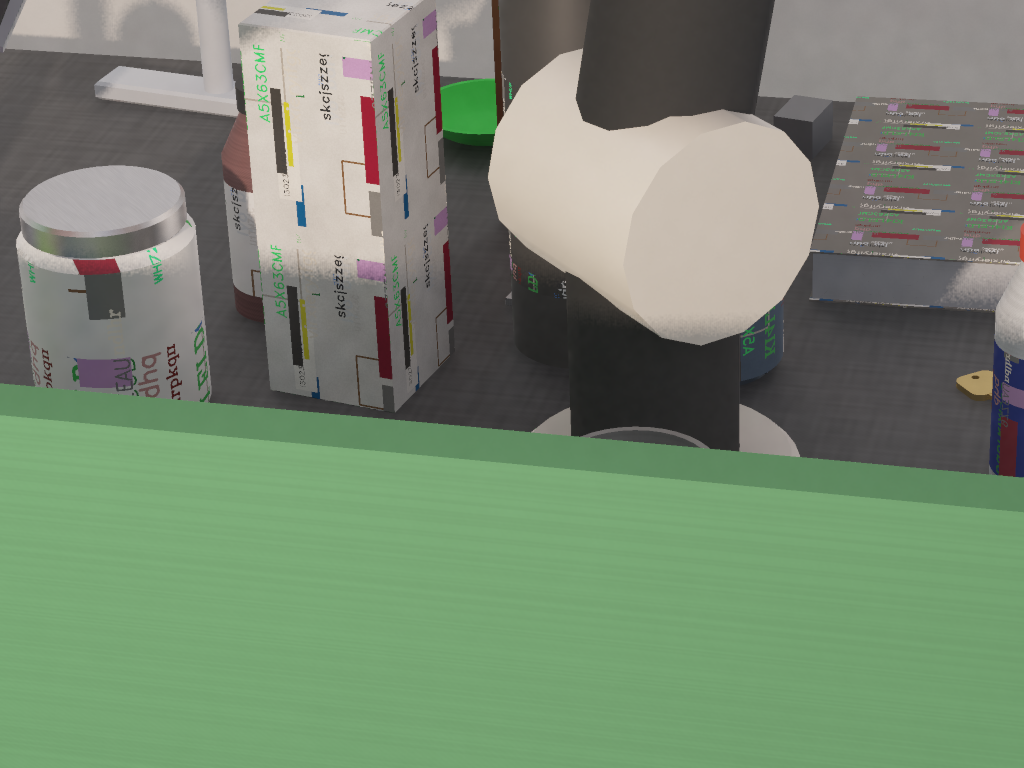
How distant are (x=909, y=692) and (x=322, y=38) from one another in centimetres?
59.1

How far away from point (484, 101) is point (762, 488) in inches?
37.31

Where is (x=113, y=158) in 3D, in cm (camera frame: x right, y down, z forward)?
(-23.7, -13.4, 177.5)

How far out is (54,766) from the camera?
101.1cm

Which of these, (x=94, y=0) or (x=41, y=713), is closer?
(x=41, y=713)

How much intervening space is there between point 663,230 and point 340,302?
0.878ft

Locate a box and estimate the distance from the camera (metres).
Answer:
(349, 196), 1.434 metres

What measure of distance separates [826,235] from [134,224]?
1.249ft

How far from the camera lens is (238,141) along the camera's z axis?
1.539 metres

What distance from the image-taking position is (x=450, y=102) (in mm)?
1804

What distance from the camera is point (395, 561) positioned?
93.5cm

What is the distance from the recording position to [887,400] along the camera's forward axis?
147.5cm

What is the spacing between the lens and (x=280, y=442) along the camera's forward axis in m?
0.925

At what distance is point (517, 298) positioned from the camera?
4.997 ft

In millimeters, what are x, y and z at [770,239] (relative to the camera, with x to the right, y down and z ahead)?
(111, -62, 1277)

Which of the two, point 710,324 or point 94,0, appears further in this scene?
point 94,0

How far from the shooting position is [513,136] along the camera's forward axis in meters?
1.304

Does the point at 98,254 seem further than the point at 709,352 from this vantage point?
Yes
